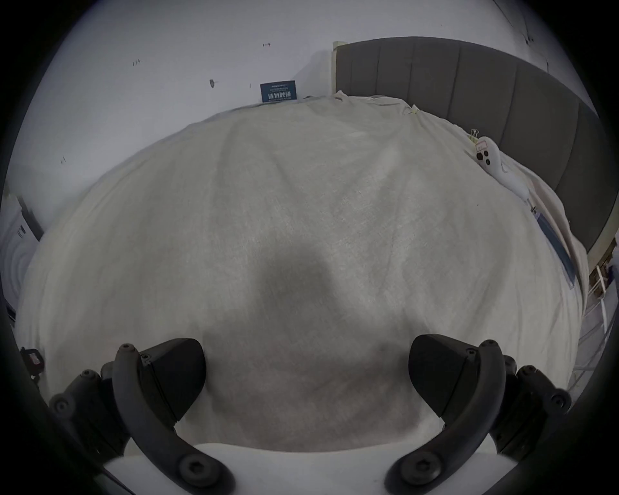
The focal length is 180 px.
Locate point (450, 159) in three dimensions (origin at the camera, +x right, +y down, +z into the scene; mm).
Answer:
(217, -137, 206)

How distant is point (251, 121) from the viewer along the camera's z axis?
34.3 centimetres

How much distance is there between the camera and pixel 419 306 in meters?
0.094

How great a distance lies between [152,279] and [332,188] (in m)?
0.168

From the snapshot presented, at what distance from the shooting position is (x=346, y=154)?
196 millimetres

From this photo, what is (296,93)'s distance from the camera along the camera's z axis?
0.708m

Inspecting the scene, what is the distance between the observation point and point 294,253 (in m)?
0.119

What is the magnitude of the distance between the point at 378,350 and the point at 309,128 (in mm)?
308

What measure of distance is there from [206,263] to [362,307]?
105 millimetres

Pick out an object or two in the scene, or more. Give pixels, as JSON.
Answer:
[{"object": "grey padded headboard", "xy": [486, 110]}]

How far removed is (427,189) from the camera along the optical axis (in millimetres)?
158

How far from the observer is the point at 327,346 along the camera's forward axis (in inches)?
3.35

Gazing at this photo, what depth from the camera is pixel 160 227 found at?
13.6cm

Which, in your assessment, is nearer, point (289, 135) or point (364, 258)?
point (364, 258)

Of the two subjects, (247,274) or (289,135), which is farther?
(289,135)

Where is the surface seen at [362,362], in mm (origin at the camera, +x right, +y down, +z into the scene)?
(27, 58, 80)

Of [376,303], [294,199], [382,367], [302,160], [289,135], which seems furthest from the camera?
[289,135]

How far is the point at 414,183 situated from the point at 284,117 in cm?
31.4
